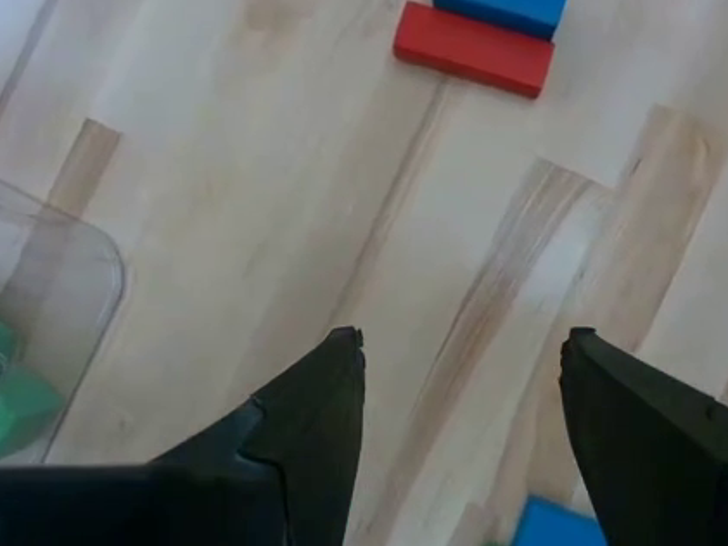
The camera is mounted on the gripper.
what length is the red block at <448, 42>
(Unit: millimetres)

74 millimetres

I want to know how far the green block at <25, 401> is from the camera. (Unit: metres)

0.266 metres

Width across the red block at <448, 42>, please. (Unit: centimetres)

2.5 centimetres

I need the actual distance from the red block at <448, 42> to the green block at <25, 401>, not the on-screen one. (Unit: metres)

0.267 metres

